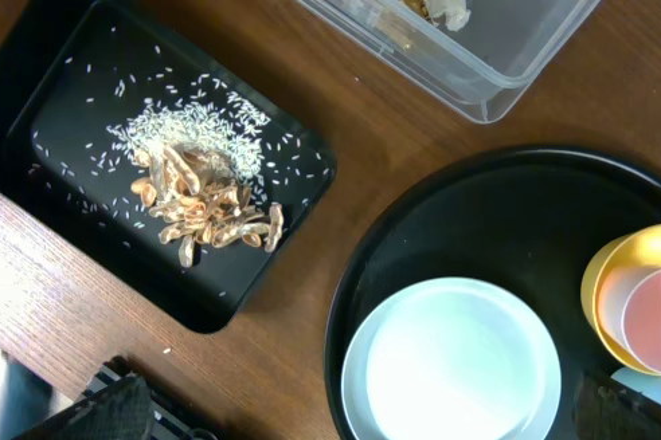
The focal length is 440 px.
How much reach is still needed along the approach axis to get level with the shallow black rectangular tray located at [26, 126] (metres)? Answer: 0.315
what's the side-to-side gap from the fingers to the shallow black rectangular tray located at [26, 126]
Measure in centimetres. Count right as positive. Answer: -30.1
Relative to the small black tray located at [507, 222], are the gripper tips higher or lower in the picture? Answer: lower
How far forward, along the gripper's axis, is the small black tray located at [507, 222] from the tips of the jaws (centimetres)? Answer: 28.1
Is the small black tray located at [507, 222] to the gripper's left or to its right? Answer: right
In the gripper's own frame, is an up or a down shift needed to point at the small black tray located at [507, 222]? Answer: down
